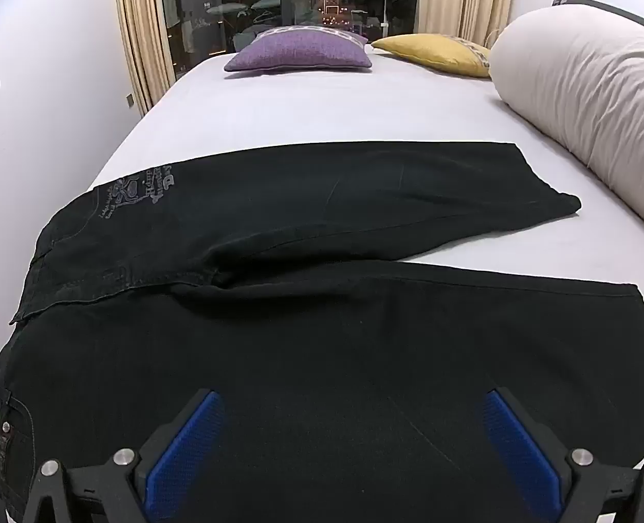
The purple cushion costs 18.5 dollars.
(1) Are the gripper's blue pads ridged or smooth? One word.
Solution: Ridged
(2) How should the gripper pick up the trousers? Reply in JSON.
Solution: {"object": "trousers", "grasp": "pinch a fold or edge of the fabric", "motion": "lift slowly"}
(3) In terms of distance to the camera, which is greater: the spot at x=335, y=273 or the jeans at pixel x=341, y=343?
Solution: The spot at x=335, y=273
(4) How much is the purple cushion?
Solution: The purple cushion costs 18.5 dollars.
(5) Estimate the distance between the camera and the spot at x=428, y=203. Answer in cm.
Solution: 30.0 cm
(6) Tell me if the spot at x=194, y=274 is beyond 30 cm from the camera. (Y/N)
Solution: N
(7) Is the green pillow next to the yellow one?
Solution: The pillow next to the yellow one is purple, not green.
